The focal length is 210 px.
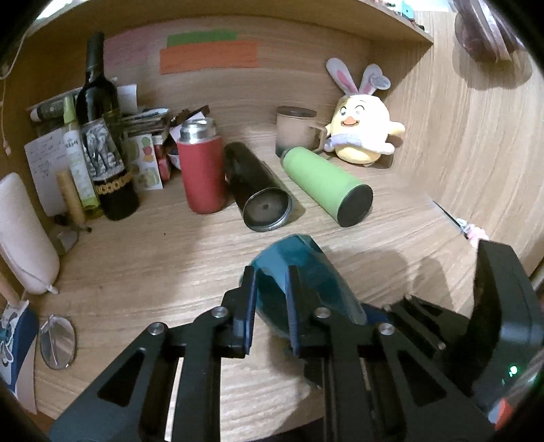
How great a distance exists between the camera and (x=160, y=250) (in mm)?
230

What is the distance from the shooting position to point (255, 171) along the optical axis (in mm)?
280

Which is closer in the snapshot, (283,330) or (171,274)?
(283,330)

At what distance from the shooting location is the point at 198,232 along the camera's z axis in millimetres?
260

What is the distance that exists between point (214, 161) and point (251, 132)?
253 mm

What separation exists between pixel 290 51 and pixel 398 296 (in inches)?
20.21

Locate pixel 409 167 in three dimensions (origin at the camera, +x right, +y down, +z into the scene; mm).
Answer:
(334, -127, 413)

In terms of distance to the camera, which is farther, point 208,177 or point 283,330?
point 208,177

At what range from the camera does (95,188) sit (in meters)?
0.229

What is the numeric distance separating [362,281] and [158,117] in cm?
37.6

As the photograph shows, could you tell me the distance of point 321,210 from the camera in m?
0.311

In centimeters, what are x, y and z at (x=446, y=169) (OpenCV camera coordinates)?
(36.7, -10.7, 31.5)

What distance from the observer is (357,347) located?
0.203ft

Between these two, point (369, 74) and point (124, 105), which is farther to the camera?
point (369, 74)

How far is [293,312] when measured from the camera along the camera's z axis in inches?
3.18

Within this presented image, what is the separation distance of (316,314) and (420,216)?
352 millimetres

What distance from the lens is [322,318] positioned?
7.4cm
